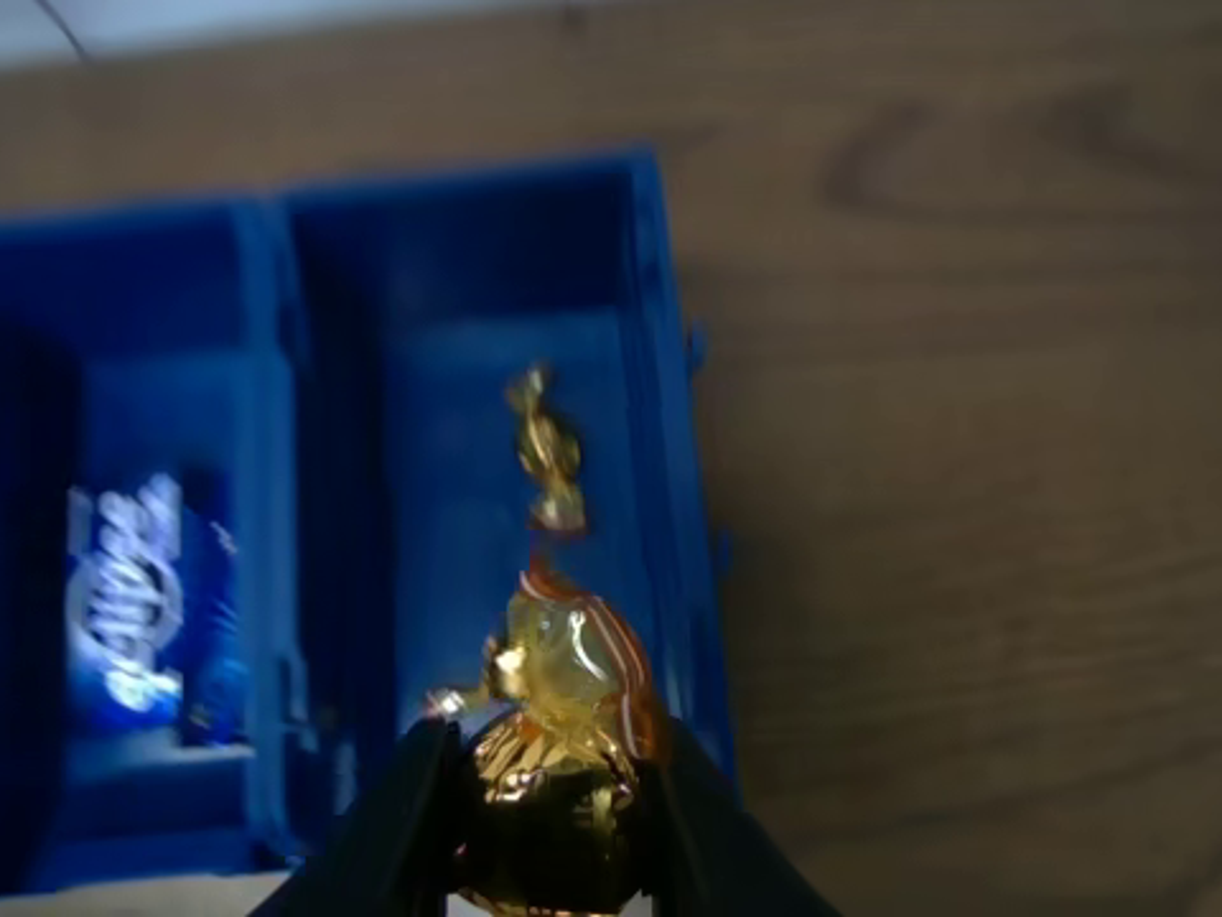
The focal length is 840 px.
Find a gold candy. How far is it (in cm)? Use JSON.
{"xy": [546, 441], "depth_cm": 26.7}
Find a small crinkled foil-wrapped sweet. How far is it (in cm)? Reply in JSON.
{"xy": [556, 849], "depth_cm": 8.0}
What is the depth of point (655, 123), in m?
0.304
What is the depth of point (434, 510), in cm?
26.5
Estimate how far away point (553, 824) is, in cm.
8.0
